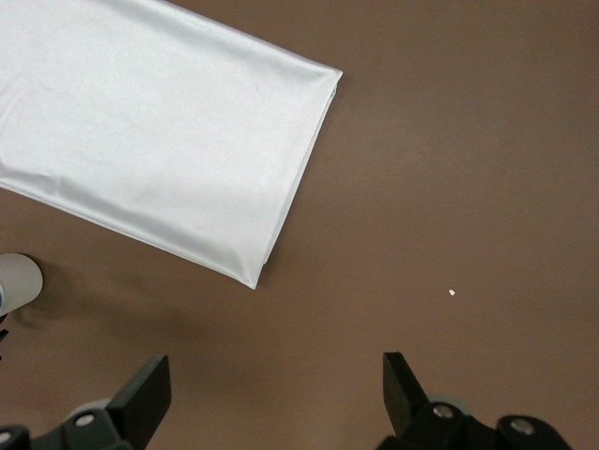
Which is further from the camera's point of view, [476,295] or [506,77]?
[476,295]

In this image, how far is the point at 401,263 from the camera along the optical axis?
1.889ft

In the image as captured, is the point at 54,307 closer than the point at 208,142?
No

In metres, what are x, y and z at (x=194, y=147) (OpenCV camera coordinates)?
(-0.164, -0.120, 0.553)

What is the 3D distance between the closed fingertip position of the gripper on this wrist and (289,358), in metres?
0.471

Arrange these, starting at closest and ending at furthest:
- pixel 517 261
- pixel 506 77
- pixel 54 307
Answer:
pixel 506 77 < pixel 517 261 < pixel 54 307

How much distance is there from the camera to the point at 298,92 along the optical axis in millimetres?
535

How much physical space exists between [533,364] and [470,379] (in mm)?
106

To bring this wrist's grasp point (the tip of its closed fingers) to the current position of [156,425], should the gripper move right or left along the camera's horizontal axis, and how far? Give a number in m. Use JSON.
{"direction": "left", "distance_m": 0.044}

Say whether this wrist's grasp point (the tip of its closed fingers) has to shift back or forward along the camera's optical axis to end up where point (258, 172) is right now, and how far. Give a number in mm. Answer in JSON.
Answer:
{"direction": "forward", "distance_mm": 391}

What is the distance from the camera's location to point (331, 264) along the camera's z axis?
22.81 inches

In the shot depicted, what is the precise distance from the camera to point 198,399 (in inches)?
24.55

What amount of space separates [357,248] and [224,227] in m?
0.213

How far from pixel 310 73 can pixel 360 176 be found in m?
0.169

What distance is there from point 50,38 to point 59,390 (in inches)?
22.71

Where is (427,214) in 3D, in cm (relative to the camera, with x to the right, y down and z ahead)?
(19.5, -1.9, 56.2)

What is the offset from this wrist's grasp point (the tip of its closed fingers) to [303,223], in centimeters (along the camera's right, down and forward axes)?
(1.4, -6.4, 40.7)

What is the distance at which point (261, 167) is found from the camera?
0.554 metres

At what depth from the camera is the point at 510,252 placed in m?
0.567

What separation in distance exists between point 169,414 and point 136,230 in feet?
1.084

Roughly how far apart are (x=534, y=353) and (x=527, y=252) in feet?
0.569

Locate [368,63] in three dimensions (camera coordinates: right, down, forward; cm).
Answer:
(9.8, -24.0, 53.0)

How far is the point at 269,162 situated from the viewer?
1.812 feet

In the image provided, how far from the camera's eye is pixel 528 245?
564 mm

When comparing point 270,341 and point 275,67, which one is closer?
point 275,67

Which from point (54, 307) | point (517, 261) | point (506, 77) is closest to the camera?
point (506, 77)

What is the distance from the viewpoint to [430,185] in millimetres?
555
